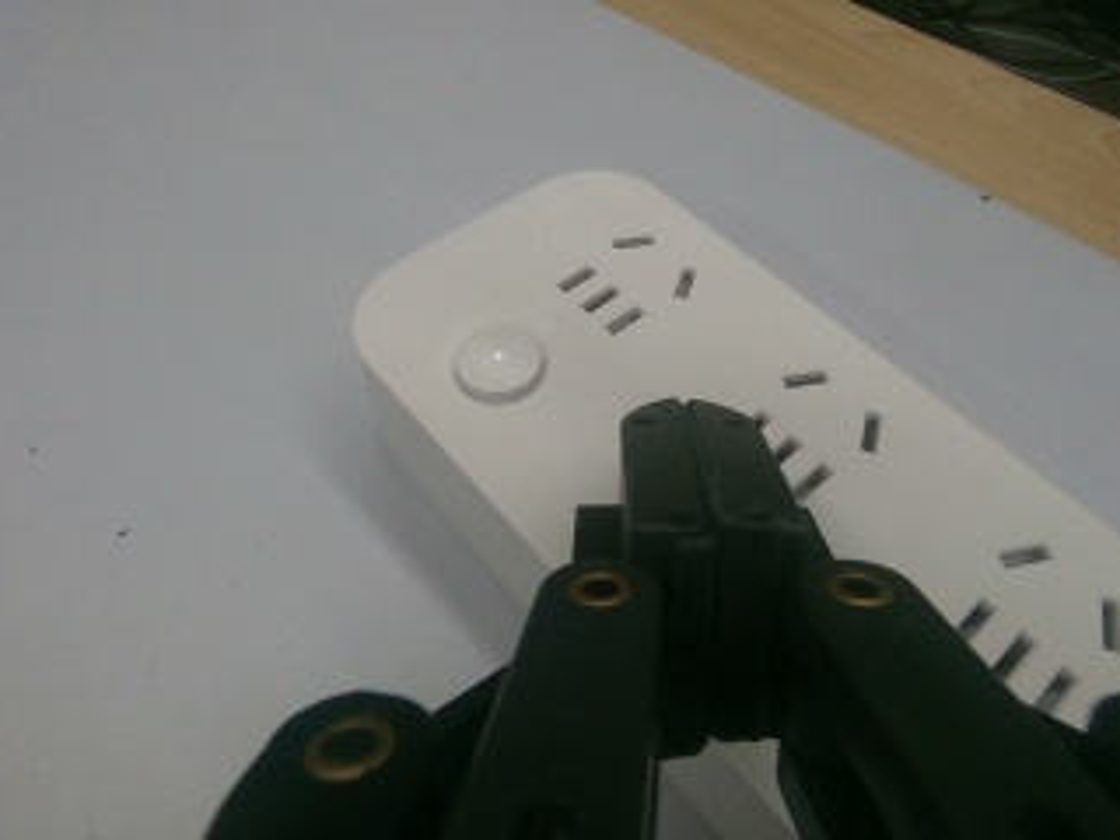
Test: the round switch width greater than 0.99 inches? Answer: nope
